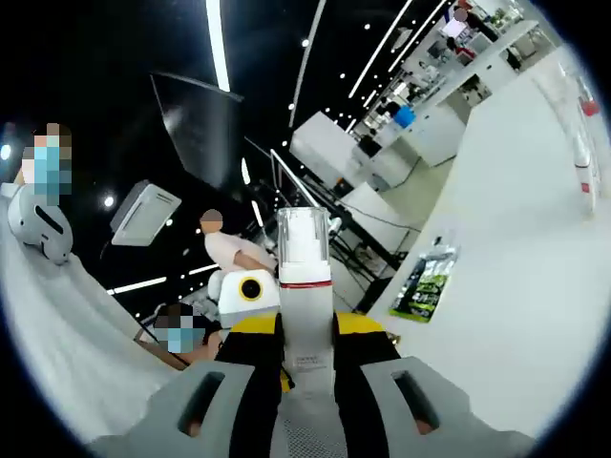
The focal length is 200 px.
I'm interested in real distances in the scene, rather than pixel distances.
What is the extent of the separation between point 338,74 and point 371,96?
174.4 cm

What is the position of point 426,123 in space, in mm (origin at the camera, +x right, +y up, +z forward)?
(1566, 1330, 2068)

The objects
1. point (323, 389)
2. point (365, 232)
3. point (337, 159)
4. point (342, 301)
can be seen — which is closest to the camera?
point (323, 389)

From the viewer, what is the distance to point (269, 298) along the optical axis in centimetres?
21.0

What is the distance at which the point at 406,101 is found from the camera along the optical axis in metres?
4.342

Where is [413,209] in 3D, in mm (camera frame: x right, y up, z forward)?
(1345, 193, 2286)

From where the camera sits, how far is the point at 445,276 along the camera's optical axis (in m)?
0.285

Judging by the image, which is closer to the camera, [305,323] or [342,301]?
[305,323]

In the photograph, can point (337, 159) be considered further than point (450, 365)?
Yes

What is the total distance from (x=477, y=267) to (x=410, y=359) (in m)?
0.289

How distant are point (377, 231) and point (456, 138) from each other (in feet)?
5.523

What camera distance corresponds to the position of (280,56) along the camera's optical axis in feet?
7.359

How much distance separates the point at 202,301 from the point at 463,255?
19.037 feet

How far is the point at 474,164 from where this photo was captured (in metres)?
0.403

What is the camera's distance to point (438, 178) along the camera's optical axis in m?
2.183

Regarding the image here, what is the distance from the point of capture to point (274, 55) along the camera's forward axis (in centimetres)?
216.2

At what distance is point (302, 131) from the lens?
176.27 inches

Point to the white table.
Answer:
(535, 286)
